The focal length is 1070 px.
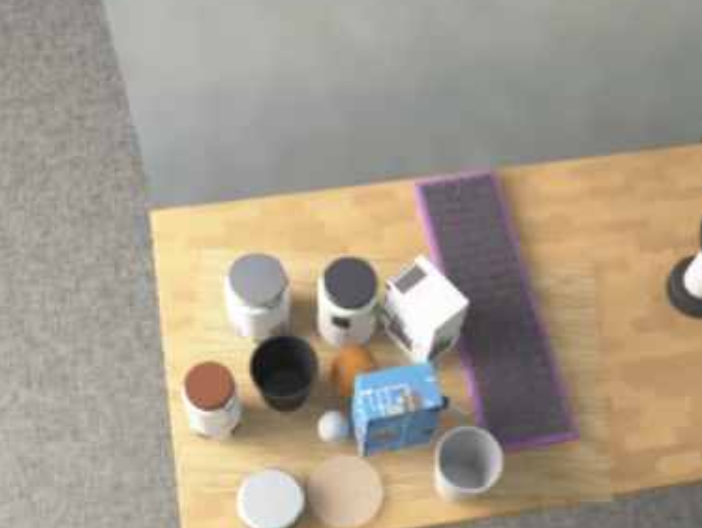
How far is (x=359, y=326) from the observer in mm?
1440

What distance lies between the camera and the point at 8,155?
8.805ft

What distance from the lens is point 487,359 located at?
1.491 meters

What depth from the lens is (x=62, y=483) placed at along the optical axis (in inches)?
91.39

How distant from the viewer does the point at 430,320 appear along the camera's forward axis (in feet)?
4.521

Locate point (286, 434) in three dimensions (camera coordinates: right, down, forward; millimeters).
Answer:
(-87, 230, 1451)

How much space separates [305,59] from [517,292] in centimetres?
45.6

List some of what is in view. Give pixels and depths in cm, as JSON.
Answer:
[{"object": "jar", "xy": [258, 295], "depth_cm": 140.3}, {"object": "can", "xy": [271, 502], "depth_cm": 137.3}, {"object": "cup", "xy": [284, 371], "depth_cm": 148.7}, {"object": "coaster", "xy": [344, 493], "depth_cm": 141.3}]

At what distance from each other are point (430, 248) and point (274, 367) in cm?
29.2

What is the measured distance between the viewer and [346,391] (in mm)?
1439

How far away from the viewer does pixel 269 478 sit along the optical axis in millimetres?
1388

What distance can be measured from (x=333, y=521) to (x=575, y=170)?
662 mm

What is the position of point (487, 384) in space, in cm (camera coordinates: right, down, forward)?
(18.8, 16.6, 147.5)

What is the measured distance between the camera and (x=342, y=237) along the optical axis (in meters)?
1.591
